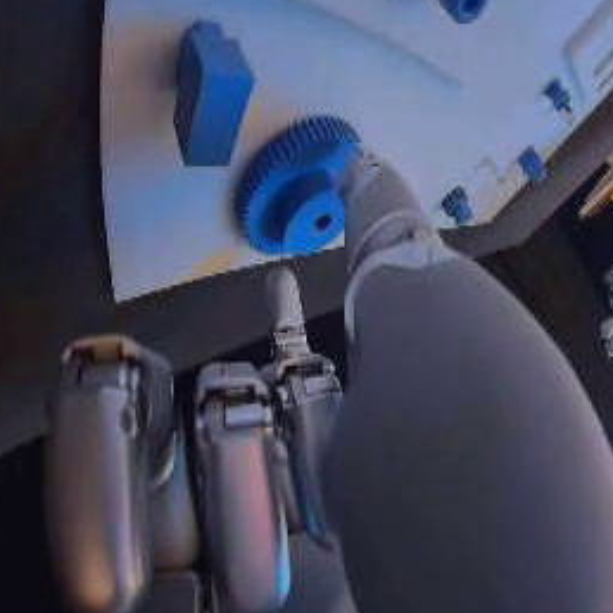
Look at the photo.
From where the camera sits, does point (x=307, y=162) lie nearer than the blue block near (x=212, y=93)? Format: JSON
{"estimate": false}
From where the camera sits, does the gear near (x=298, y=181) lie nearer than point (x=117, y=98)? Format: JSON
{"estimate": false}
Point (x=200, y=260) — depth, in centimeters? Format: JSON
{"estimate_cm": 15.1}
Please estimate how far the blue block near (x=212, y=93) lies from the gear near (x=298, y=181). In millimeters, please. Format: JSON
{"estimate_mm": 61}
